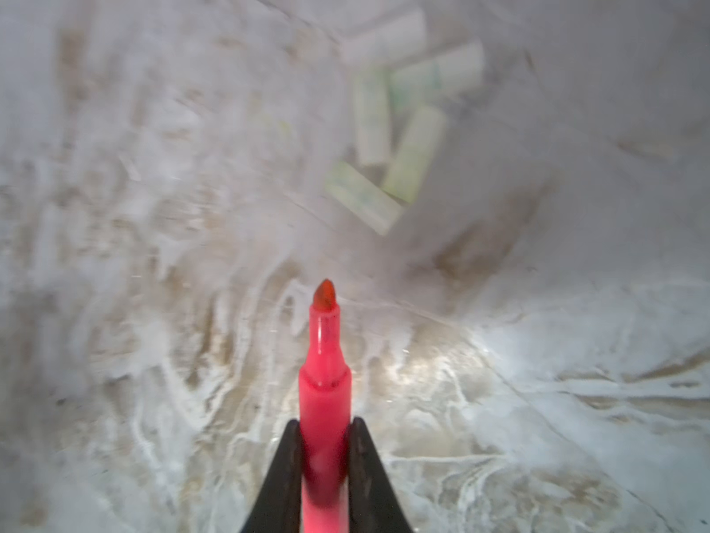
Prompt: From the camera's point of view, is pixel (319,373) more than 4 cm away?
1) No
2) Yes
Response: 2

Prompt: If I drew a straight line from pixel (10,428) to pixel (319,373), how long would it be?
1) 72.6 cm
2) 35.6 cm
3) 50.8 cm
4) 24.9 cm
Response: 2

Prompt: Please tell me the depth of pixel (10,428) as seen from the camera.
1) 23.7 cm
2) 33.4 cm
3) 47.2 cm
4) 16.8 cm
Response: 1

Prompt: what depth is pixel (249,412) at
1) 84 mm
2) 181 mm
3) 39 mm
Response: 2

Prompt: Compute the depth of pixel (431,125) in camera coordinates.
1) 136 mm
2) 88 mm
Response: 1

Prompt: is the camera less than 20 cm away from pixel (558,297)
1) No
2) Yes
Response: 2

